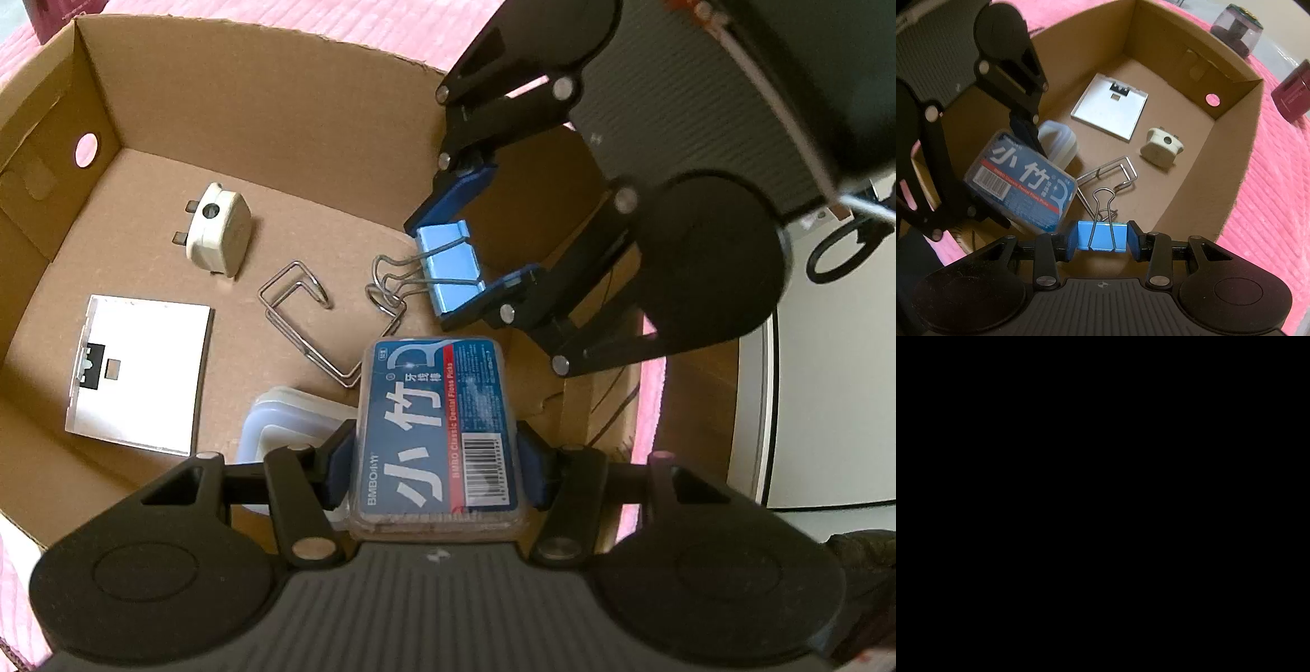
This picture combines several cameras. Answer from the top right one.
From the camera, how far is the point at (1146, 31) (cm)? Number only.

22.5

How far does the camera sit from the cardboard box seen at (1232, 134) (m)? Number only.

0.184

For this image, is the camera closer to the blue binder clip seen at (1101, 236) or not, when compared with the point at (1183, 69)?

yes

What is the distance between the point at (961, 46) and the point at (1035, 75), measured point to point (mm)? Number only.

65

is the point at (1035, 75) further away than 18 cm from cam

no

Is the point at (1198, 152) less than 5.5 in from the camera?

no

